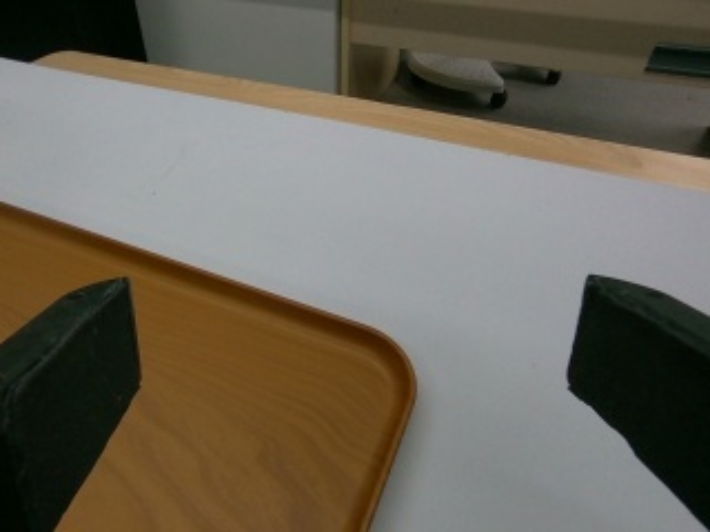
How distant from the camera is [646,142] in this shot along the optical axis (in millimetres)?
1570

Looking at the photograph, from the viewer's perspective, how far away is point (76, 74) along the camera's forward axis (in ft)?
1.67

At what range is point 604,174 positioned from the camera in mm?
386

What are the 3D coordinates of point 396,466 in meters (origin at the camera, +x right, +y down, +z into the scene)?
(0.017, 0.085, 0.206)

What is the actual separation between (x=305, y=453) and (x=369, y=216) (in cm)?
17.5

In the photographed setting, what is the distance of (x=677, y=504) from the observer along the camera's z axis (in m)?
0.20

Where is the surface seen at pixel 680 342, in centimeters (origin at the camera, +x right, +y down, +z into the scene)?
(4.8, 1.1, 7.6)

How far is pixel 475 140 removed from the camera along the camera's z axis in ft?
1.46

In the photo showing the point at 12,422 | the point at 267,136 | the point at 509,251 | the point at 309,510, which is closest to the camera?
the point at 12,422

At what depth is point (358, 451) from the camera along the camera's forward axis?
206mm

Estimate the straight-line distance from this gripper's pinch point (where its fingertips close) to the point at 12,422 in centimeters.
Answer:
7.2

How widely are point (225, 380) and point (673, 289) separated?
25.6cm

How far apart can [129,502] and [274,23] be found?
1447 mm

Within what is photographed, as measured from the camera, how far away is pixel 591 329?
0.09 m

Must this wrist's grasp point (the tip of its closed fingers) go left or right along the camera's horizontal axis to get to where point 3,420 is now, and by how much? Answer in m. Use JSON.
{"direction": "left", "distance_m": 0.040}

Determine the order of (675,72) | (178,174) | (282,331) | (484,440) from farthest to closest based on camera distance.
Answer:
(675,72)
(178,174)
(282,331)
(484,440)

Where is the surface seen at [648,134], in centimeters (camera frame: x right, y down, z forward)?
(92.5, -41.8, 161.1)

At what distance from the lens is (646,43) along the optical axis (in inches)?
45.89

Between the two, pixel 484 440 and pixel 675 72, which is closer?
pixel 484 440

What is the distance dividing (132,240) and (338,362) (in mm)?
164

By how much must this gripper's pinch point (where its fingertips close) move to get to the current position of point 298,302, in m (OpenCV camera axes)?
(-0.030, 0.014, 0.158)

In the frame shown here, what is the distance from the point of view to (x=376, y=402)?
8.83 inches

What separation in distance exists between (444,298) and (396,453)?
0.341ft

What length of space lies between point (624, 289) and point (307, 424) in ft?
0.51

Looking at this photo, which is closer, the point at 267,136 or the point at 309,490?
the point at 309,490

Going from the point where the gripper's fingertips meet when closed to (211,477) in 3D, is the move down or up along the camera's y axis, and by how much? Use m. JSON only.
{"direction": "down", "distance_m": 0.081}

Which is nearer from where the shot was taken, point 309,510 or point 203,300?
point 309,510
